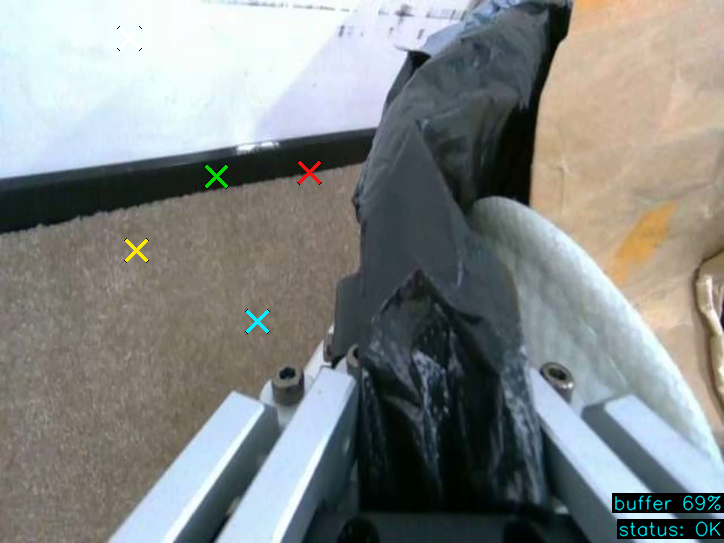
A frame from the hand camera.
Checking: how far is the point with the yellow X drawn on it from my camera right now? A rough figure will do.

41 centimetres

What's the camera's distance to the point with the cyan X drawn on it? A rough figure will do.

44 centimetres

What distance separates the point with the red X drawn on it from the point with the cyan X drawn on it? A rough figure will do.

19 centimetres

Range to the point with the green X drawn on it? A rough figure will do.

46 centimetres

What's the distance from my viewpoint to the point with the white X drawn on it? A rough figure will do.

32 centimetres

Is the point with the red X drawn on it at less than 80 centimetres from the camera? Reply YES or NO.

YES

